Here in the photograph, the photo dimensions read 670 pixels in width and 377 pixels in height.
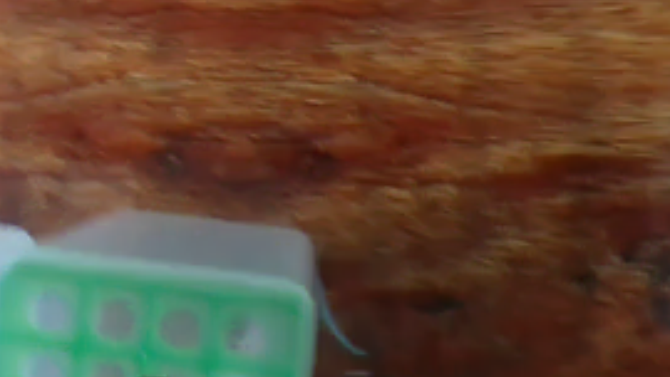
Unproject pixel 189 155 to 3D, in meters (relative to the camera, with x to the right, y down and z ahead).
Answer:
(-0.055, -0.013, 0.424)

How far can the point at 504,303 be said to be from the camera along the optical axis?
42.8 cm

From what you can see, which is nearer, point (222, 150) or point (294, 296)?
point (294, 296)

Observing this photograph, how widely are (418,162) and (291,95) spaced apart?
5.4 cm

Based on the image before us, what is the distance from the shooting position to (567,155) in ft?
1.383

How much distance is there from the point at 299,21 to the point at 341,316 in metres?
0.113

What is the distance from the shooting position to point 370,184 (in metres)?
0.424

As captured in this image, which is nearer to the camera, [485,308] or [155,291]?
[155,291]

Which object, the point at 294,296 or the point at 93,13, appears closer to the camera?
the point at 294,296

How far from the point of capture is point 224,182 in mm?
425

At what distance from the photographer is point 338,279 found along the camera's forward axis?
42.9 cm

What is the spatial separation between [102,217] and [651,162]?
0.677ft

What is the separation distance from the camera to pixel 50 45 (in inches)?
16.57

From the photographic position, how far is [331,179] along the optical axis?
425mm

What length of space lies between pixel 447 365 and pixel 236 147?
114 mm

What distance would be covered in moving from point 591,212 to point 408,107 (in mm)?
78

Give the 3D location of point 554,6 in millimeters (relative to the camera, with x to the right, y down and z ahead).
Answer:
(81, -68, 416)

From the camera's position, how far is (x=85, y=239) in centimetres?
42.6

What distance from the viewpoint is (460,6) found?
0.417m

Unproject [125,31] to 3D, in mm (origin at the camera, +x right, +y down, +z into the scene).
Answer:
(-80, -60, 420)
